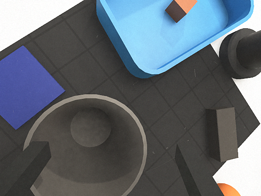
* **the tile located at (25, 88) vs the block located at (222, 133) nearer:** the tile
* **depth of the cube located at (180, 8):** 22.6 cm
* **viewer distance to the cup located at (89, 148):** 21.5 cm
